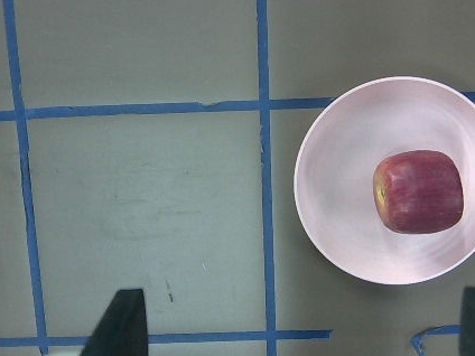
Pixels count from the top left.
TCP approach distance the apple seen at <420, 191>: 27.6 cm
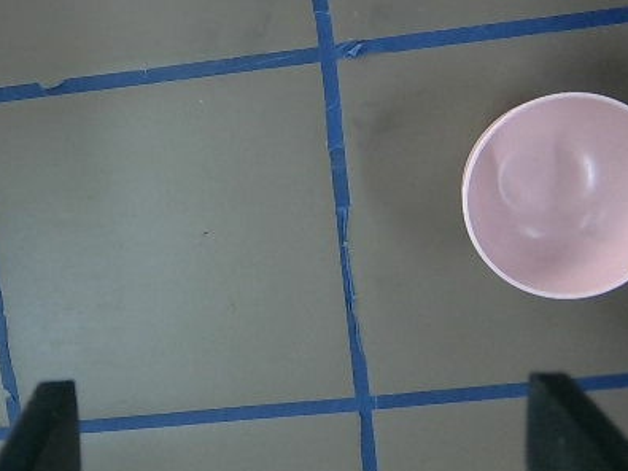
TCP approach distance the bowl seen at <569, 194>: 30.7 cm
